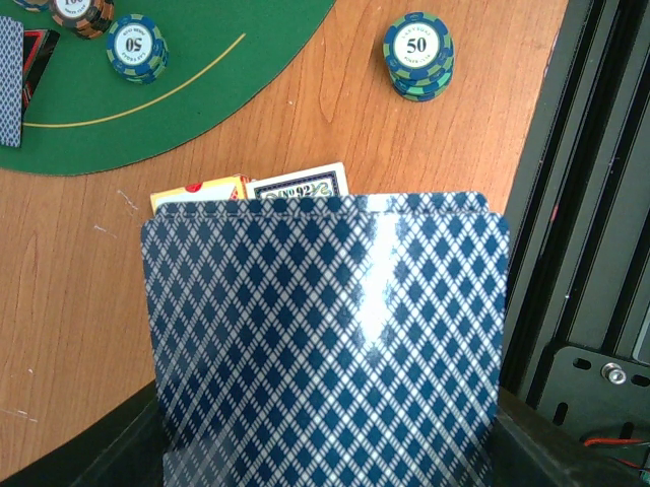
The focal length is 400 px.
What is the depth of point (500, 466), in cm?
6.3
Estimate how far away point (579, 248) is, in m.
0.254
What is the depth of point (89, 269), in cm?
29.7
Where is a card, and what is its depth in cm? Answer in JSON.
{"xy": [319, 182], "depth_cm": 24.9}
